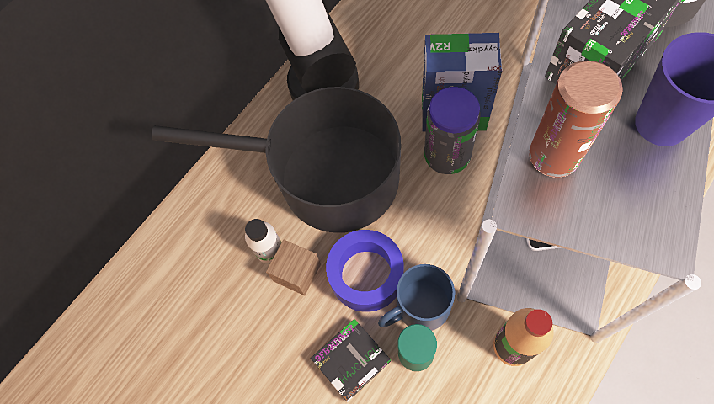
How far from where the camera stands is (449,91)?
2.767 feet

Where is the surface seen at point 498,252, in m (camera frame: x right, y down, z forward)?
(0.215, 0.076, 0.894)

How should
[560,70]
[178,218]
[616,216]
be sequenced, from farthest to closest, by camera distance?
[178,218] → [560,70] → [616,216]

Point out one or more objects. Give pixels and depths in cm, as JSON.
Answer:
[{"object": "can", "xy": [574, 117], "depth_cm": 50.2}, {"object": "bottle", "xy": [262, 240], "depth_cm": 84.6}, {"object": "box", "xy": [610, 34], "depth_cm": 57.6}, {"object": "mug", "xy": [422, 298], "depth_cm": 87.6}]

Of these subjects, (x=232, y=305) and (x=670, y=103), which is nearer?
(x=670, y=103)

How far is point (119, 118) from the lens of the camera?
3.327 feet

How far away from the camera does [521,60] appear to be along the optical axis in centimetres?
101.5

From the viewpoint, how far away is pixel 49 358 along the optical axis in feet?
2.906

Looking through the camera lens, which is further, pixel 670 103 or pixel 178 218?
pixel 178 218

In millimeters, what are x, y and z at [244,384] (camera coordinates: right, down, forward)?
(-163, 264, 850)

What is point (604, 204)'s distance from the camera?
1.949ft

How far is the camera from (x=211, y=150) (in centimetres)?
100.5

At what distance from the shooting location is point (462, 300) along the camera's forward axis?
0.858 metres

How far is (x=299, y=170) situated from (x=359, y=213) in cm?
16.1

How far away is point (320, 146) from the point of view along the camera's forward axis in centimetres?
98.8

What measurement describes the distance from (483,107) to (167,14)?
21.36 inches

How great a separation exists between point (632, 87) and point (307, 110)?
479 millimetres

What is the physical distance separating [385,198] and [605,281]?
0.347m
